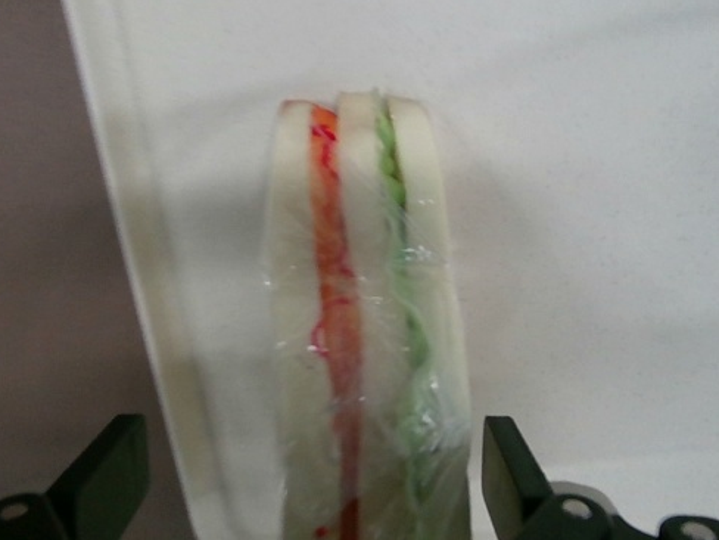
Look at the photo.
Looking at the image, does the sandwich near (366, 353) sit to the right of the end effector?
yes

